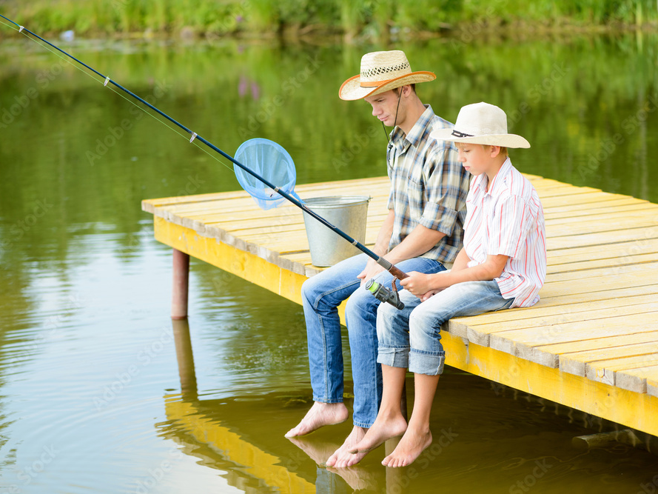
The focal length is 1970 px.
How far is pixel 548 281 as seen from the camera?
21.8 feet

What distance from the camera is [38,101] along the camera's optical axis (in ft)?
94.9

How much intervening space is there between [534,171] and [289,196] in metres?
9.50

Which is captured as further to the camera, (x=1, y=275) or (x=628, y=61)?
(x=628, y=61)

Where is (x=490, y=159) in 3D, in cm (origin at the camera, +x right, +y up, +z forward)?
(47, 26, 578)

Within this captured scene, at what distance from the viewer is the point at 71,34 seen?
50.4m

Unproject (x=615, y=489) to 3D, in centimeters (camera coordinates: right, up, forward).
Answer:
(87, -74, 598)

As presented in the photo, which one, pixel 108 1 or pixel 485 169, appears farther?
pixel 108 1

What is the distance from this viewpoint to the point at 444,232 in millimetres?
6134

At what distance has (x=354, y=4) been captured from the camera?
4503 cm

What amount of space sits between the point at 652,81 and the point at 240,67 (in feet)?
37.6

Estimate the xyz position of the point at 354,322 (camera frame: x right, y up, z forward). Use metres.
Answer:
(0.08, -0.24, 6.20)

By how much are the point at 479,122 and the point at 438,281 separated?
51 cm

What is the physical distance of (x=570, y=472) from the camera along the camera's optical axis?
6276 millimetres

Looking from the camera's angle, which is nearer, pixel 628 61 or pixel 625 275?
pixel 625 275

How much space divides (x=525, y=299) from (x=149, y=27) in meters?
47.1

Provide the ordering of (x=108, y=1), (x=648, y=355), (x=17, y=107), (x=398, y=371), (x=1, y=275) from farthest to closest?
(x=108, y=1), (x=17, y=107), (x=1, y=275), (x=398, y=371), (x=648, y=355)

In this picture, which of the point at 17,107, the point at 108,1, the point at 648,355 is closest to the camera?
the point at 648,355

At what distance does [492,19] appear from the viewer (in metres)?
45.1

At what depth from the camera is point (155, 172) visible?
17.6 meters

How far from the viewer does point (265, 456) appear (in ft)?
22.0

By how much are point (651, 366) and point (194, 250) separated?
4526mm

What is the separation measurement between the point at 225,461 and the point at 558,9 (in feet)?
120
